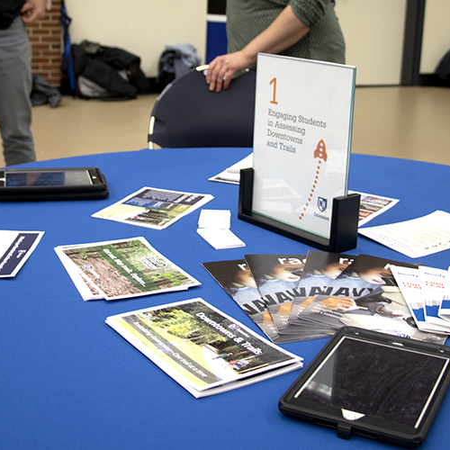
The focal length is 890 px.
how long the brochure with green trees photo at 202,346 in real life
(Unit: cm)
Approximately 21.2 cm

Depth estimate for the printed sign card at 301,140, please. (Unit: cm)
Approximately 120.6 cm

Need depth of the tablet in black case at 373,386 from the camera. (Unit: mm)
Approximately 886 mm

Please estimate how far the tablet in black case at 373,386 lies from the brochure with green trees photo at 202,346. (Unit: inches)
Approximately 7.4 in

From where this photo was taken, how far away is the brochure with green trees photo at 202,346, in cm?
Approximately 93.9 cm

